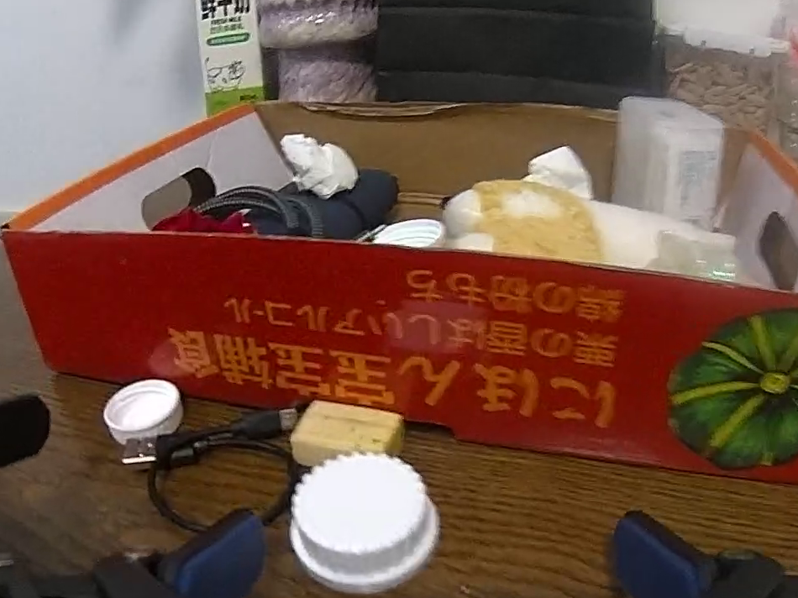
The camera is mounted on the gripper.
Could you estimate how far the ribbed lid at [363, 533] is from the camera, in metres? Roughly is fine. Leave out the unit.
0.16
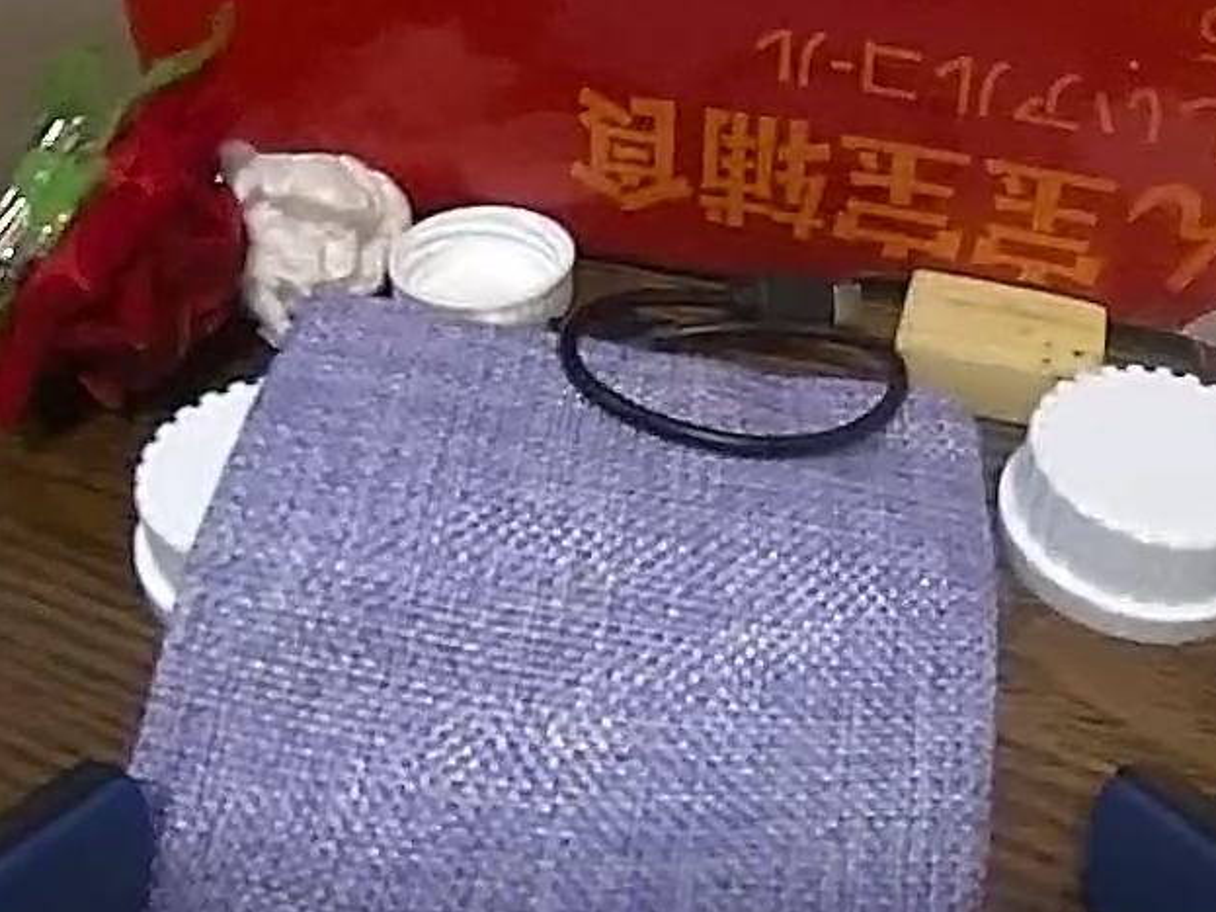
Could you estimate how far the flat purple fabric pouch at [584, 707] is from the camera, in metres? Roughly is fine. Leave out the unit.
0.17
